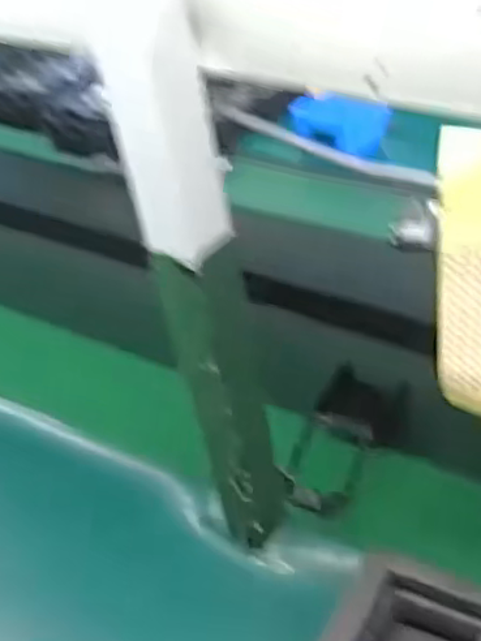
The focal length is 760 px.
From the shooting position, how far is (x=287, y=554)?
2.210 ft

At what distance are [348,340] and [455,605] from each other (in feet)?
1.231

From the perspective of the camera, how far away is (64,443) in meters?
0.896

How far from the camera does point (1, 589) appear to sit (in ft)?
2.881

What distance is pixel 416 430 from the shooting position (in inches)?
31.58

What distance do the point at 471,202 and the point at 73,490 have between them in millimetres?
648

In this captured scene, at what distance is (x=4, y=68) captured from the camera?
1729 mm

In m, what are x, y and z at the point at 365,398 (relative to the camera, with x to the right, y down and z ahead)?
(0.136, 0.085, 0.802)

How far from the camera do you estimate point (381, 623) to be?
549 mm

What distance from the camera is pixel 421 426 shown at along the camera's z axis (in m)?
0.802

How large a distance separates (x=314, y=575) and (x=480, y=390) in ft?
0.999

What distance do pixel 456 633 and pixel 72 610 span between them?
503 mm

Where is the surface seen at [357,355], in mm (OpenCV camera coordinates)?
(132, 40, 832)

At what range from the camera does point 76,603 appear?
2.822 ft

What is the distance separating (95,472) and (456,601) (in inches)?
19.56

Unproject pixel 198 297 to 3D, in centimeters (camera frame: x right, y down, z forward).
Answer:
(-2.5, -1.3, 51.7)

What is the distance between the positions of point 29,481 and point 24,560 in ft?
0.295

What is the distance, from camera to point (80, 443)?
0.881 m
